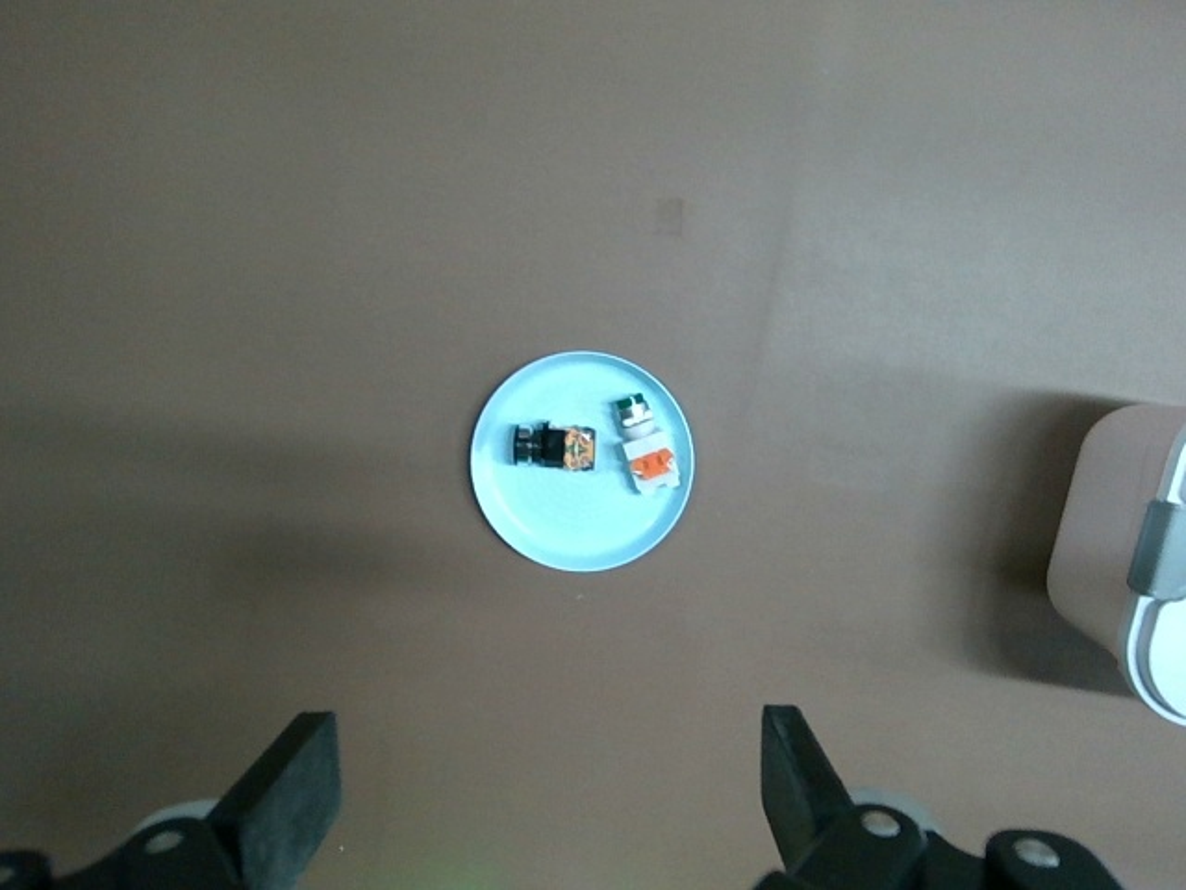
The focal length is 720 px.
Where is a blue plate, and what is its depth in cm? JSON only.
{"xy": [569, 520], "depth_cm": 61.5}
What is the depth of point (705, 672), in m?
0.638
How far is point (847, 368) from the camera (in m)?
0.602
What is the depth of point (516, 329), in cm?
59.7
